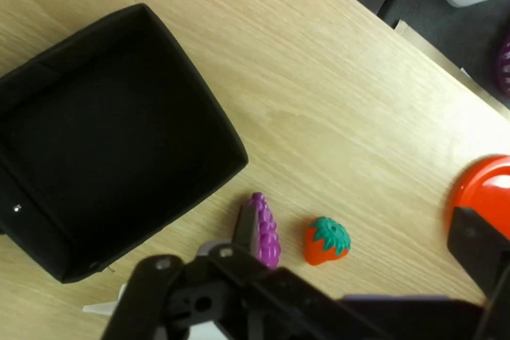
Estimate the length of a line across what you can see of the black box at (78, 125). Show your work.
True span ≈ 14.1 cm
Edge pixels: (34, 57), (151, 236)
Span in pixels = √((151 - 34)² + (236 - 57)²) = 214 px
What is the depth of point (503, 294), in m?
0.089
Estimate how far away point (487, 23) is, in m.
0.565
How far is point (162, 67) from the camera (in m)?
0.300
